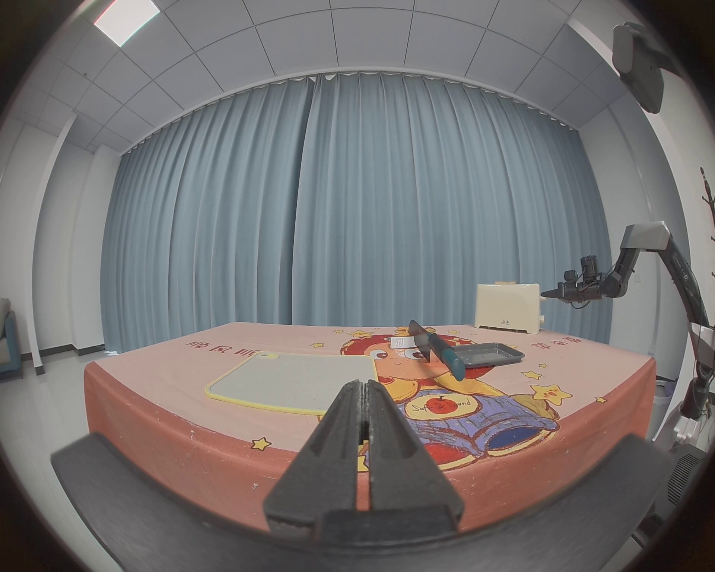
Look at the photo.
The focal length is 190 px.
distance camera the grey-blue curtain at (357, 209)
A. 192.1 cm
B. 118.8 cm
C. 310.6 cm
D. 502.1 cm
B.

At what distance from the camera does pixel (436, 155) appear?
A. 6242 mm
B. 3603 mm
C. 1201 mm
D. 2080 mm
C.

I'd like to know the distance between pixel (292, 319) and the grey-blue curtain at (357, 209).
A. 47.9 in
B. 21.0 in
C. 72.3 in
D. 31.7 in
D.

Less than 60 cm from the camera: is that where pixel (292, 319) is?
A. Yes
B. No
B.

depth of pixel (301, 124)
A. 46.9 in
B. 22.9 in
A.

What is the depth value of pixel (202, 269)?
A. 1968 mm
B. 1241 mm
B.

